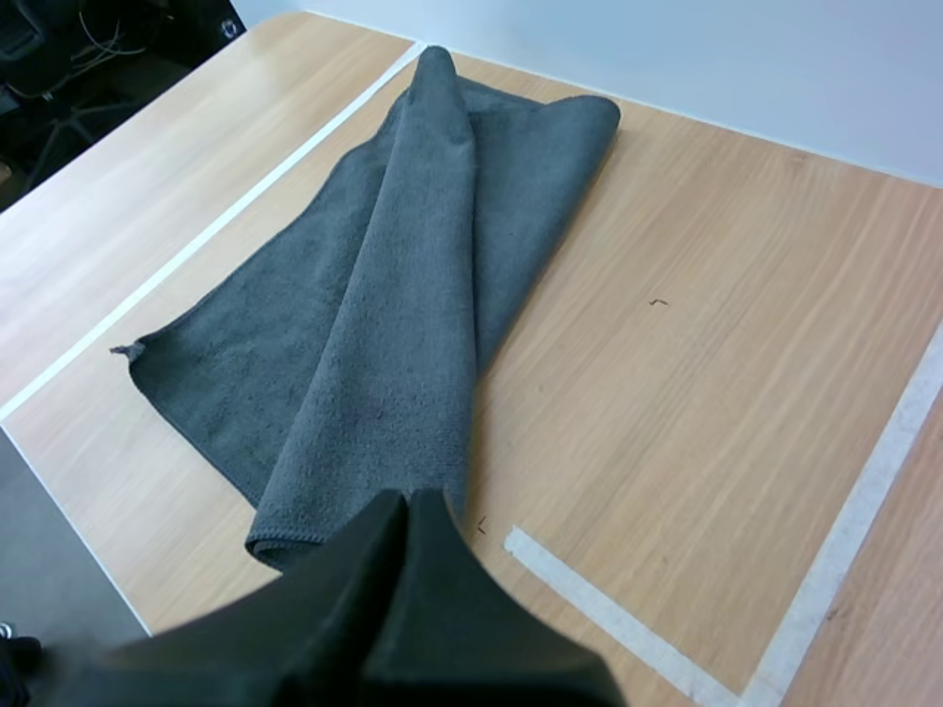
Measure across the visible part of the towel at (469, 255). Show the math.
True span: about 33.5 cm
Edges: (235, 486), (617, 110)
Span in the image = sqrt((617 - 235)^2 + (486 - 110)^2) = 536 px
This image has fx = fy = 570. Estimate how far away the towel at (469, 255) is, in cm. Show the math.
Depth = focal length * true span / span in the image = 570 * 33.5 / 536 = 35.6 cm
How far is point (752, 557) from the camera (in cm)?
24.3
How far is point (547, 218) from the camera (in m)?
0.353
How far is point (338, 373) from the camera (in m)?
0.295
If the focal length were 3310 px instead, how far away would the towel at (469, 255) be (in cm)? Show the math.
Depth = focal length * true span / span in the image = 3310 * 33.5 / 536 = 206.9 cm
